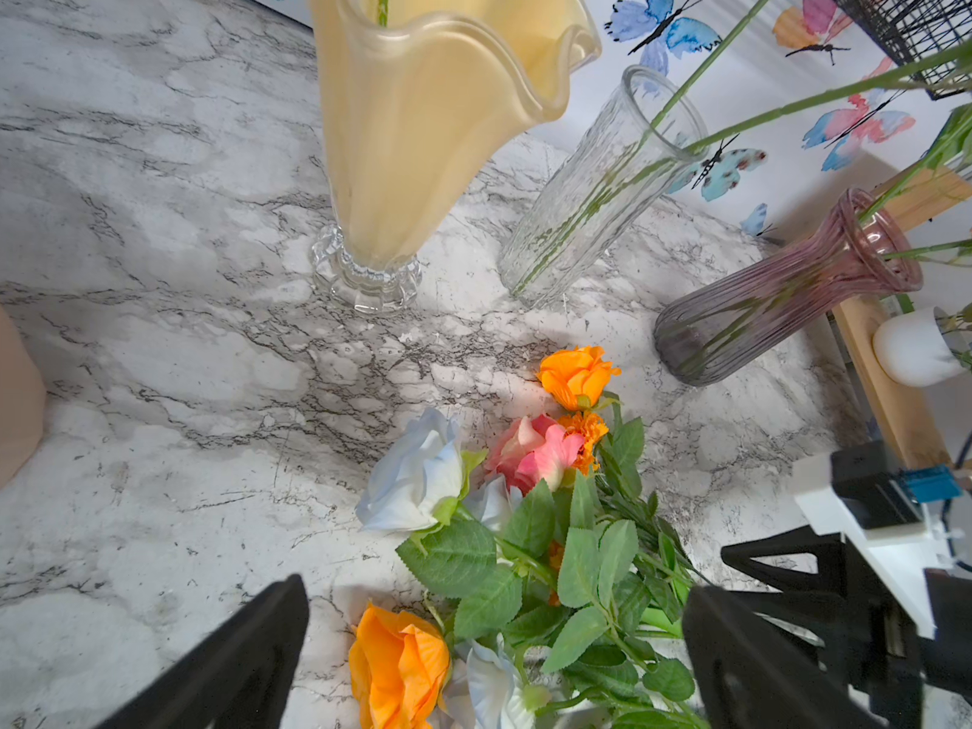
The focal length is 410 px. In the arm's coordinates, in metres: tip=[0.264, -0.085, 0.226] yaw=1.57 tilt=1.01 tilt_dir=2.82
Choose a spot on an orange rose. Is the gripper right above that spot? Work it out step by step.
Orange rose: at (397, 651)
Spot straight below the gripper: (348, 595)
Error right in the picture ≈ 0.025 m
Error up in the picture ≈ -0.027 m
Picture right, in the arm's axes = (cos(yaw), sin(yaw)) = (cos(1.57), sin(1.57)) = (0.001, 1.000)
Picture up, in the arm's axes = (-sin(yaw), cos(yaw)) = (-1.000, 0.001)
Move = error right * picture right + error up * picture up = 0.025 * (0.001, 1.000) + (-0.027) * (-1.000, 0.001) = (0.027, 0.025) m
Goal = tip + move = (0.264, -0.085) + (0.027, 0.025) = (0.291, -0.060) m
Length of the move = sqrt(0.027^2 + 0.025^2) = 0.037 m
Lined up (within 0.02 m)? 0.037 >= 0.02, so no
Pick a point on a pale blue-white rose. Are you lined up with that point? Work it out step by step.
Pale blue-white rose: at (417, 474)
Spot straight below the gripper: (348, 595)
Error right in the picture ≈ 0.011 m
Error up in the picture ≈ 0.052 m
Picture right, in the arm's axes = (cos(yaw), sin(yaw)) = (cos(1.57), sin(1.57)) = (0.001, 1.000)
Picture up, in the arm's axes = (-sin(yaw), cos(yaw)) = (-1.000, 0.001)
Move = error right * picture right + error up * picture up = 0.011 * (0.001, 1.000) + 0.052 * (-1.000, 0.001) = (-0.052, 0.011) m
Goal = tip + move = (0.264, -0.085) + (-0.052, 0.011) = (0.212, -0.074) m
Length of the move = sqrt((-0.052)^2 + 0.011^2) = 0.053 m
Lined up (within 0.02 m)? 0.053 >= 0.02, so no
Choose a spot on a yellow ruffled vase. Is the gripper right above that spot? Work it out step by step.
Yellow ruffled vase: at (437, 84)
Spot straight below the gripper: (348, 595)
Error right in the picture ≈ -0.023 m, ignoring height (the point only appears right of the landing spot because of the viewpoint)
Error up in the picture ≈ 0.173 m
Picture right, in the arm's axes = (cos(yaw), sin(yaw)) = (cos(1.57), sin(1.57)) = (0.001, 1.000)
Picture up, in the arm's axes = (-sin(yaw), cos(yaw)) = (-1.000, 0.001)
Move = error right * picture right + error up * picture up = -0.023 * (0.001, 1.000) + 0.173 * (-1.000, 0.001) = (-0.173, -0.023) m
Goal = tip + move = (0.264, -0.085) + (-0.173, -0.023) = (0.091, -0.108) m
Length of the move = sqrt((-0.173)^2 + (-0.023)^2) = 0.175 m
Lined up (within 0.02 m)? 0.175 >= 0.02, so no
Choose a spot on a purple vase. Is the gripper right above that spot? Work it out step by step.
Purple vase: at (717, 327)
Spot straight below the gripper: (348, 595)
Error right in the picture ≈ 0.315 m
Error up in the picture ≈ 0.226 m
Picture right, in the arm's axes = (cos(yaw), sin(yaw)) = (cos(1.57), sin(1.57)) = (0.001, 1.000)
Picture up, in the arm's axes = (-sin(yaw), cos(yaw)) = (-1.000, 0.001)
Move = error right * picture right + error up * picture up = 0.315 * (0.001, 1.000) + 0.226 * (-1.000, 0.001) = (-0.226, 0.315) m
Goal = tip + move = (0.264, -0.085) + (-0.226, 0.315) = (0.038, 0.230) m
Length of the move = sqrt((-0.226)^2 + 0.315^2) = 0.388 m
Lined up (within 0.02 m)? 0.388 >= 0.02, so no
